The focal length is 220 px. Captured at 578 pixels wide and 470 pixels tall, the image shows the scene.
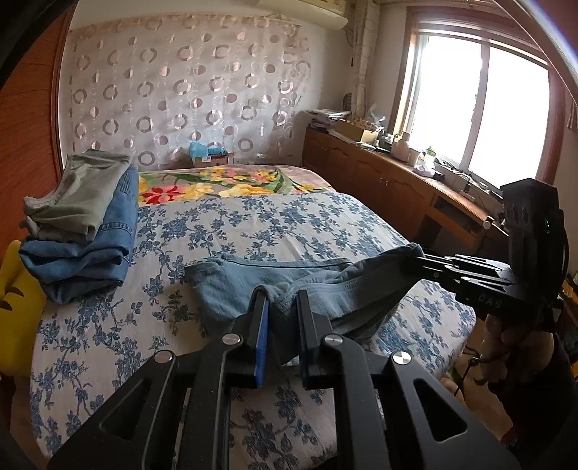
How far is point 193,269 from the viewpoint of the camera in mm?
254

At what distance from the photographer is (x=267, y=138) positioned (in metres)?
1.935

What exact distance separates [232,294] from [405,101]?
210.0 centimetres

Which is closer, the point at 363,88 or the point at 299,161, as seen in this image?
the point at 363,88

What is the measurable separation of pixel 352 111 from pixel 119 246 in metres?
2.201

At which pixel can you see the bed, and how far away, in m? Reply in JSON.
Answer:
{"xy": [252, 224], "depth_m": 0.388}

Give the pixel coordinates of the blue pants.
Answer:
[289, 285]

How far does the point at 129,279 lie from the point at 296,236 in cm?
26.8

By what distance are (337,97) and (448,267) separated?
2458mm

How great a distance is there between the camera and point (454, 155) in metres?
1.256

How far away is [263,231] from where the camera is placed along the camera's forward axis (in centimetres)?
37.5

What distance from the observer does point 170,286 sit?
0.248m

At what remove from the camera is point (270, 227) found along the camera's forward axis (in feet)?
1.270

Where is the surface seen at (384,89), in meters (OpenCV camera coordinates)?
(0.921, -1.400, 1.524)

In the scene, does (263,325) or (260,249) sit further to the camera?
(260,249)

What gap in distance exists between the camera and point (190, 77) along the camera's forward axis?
1315 millimetres

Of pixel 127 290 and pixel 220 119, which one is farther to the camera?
pixel 220 119

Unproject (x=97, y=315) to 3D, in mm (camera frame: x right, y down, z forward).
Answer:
(-219, 85, 184)

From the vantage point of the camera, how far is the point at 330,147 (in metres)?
1.820
